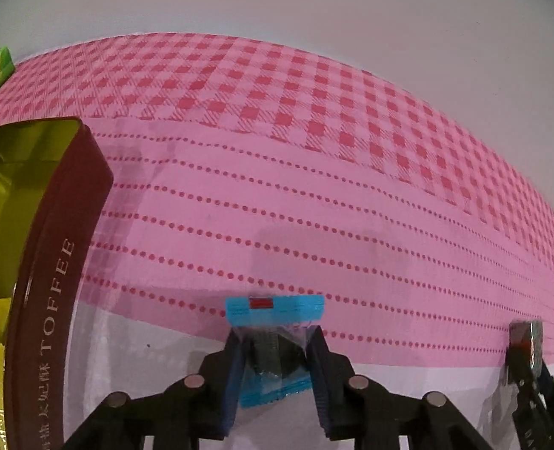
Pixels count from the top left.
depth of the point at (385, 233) Depth: 162 millimeters.
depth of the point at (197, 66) Depth: 205 millimeters.
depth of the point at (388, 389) Depth: 120 millimeters.
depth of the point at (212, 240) Depth: 139 millimeters.
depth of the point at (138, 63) Depth: 200 millimeters.
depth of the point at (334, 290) Depth: 140 millimeters.
